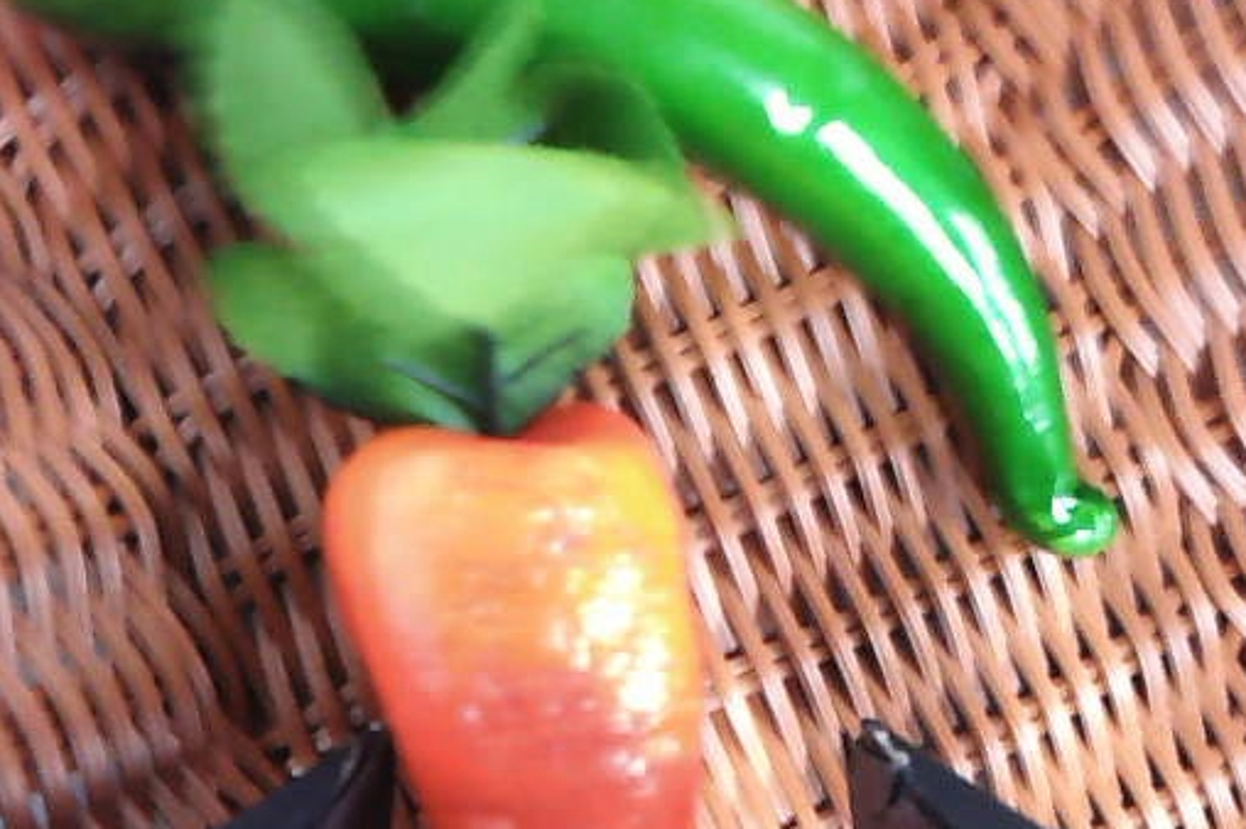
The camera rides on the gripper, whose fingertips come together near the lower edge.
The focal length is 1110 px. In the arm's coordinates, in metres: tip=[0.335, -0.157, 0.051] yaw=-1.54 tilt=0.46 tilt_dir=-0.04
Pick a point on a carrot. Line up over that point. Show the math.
Carrot: pixel (533, 729)
Spot straight below the gripper: (625, 774)
Gap right in the picture ≈ -0.010 m
Gap up in the picture ≈ 0.009 m
Picture right, in the arm's axes = (cos(yaw), sin(yaw)) = (cos(-1.54), sin(-1.54)) = (0.031, -1.000)
Picture up, in the arm's axes = (-sin(yaw), cos(yaw)) = (1.000, 0.031)
Move = gap right * picture right + gap up * picture up = -0.010 * (0.031, -1.000) + 0.009 * (1.000, 0.031) = (0.009, 0.010) m
Target = tip + move = (0.335, -0.157) + (0.009, 0.010) = (0.344, -0.147) m
Distance to move = sqrt(0.009^2 + 0.010^2) = 0.013 m
Lined up before the move (within 0.02 m)? 0.013 < 0.02, so yes
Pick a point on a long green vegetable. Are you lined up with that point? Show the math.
Long green vegetable: pixel (852, 168)
Spot straight below the gripper: (625, 774)
Gap right in the picture ≈ 0.027 m
Gap up in the picture ≈ 0.074 m
Picture right, in the arm's axes = (cos(yaw), sin(yaw)) = (cos(-1.54), sin(-1.54)) = (0.031, -1.000)
Picture up, in the arm's axes = (-sin(yaw), cos(yaw)) = (1.000, 0.031)
Move = gap right * picture right + gap up * picture up = 0.027 * (0.031, -1.000) + 0.074 * (1.000, 0.031) = (0.075, -0.025) m
Target = tip + move = (0.335, -0.157) + (0.075, -0.025) = (0.410, -0.182) m
Distance to move = sqrt(0.075^2 + (-0.025)^2) = 0.079 m
Lined up (within 0.02 m)? 0.079 >= 0.02, so no
